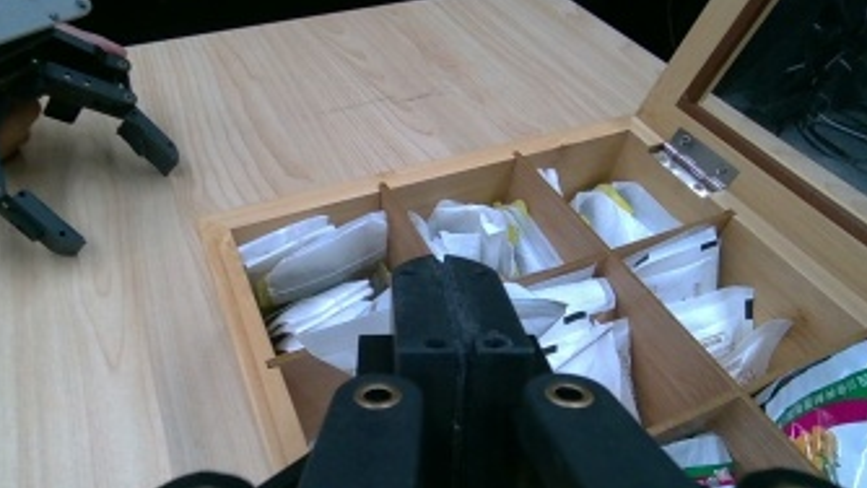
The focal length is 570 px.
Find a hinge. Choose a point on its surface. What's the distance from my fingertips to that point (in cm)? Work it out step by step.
Where the fingertips would meet: pixel (437, 305), depth ≈ 11.2 cm
Hinge: pixel (691, 159), depth ≈ 27.3 cm
Ahead = object depth - fingertip depth = 27.3 - 11.2 = 16.1 cm
Right of the fingertips ≈ 13.7 cm
Down from the fingertips ≈ -5.9 cm
Distance = sqrt(ahead^2 + right^2 + down^2) = sqrt(16.1^2 + 13.7^2 + (-5.9)^2) = 21.9 cm
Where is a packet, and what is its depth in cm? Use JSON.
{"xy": [850, 408], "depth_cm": 19.8}
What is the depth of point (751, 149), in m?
0.26
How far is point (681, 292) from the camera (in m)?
0.24
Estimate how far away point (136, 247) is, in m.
0.32
